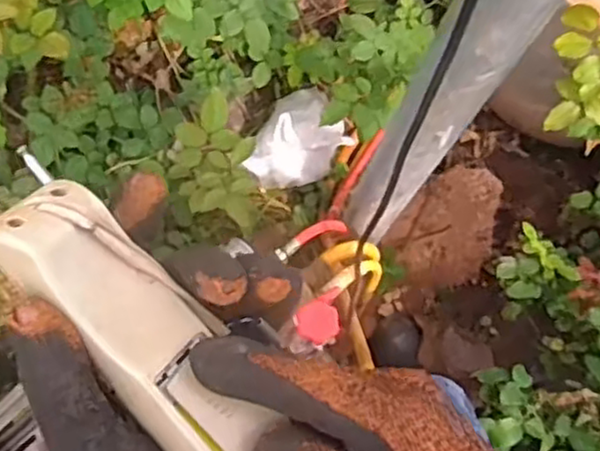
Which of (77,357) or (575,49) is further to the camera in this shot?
(575,49)

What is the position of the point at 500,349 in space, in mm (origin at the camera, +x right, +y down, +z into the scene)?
(388, 242, 1402)

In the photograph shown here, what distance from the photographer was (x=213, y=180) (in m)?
0.99

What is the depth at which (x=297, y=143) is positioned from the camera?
1213 millimetres

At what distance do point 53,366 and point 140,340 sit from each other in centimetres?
3.2

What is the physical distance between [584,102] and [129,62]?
0.76 meters

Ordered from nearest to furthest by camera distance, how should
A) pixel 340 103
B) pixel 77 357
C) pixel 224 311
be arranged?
pixel 77 357
pixel 224 311
pixel 340 103

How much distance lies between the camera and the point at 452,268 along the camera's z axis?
4.643 ft

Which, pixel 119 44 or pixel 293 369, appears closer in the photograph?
pixel 293 369

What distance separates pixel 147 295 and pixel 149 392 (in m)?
0.04

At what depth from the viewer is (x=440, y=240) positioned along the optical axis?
141.4 centimetres

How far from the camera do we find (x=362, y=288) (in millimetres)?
1093

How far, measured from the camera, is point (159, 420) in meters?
0.24

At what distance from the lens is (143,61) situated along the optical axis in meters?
1.25

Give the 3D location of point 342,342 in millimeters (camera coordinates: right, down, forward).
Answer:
(64, 182, 1096)

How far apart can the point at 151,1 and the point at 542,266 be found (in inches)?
27.14

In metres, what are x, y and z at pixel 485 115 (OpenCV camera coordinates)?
(0.405, -0.242, 1.592)

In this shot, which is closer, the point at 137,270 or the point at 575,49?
the point at 137,270

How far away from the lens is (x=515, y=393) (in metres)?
0.90

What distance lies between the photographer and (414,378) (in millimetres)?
281

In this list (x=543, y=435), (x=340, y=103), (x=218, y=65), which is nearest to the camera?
(x=543, y=435)

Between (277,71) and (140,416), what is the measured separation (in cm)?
108.3

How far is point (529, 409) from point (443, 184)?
600 millimetres
